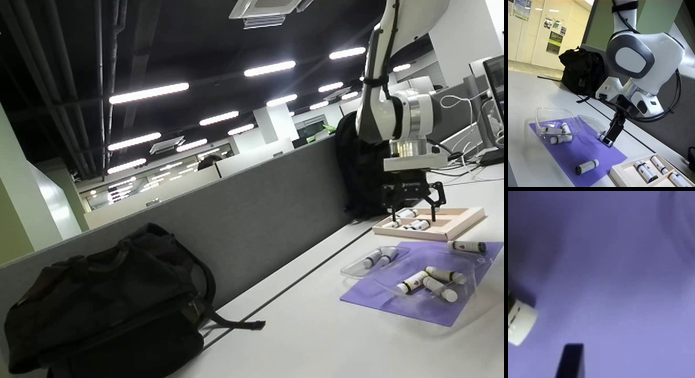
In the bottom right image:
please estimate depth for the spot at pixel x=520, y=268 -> about 235 mm
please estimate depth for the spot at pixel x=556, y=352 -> about 244 mm
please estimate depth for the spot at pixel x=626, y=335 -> about 251 mm
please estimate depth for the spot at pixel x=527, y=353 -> about 240 mm
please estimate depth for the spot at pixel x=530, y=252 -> about 235 mm
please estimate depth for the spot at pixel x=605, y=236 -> about 243 mm
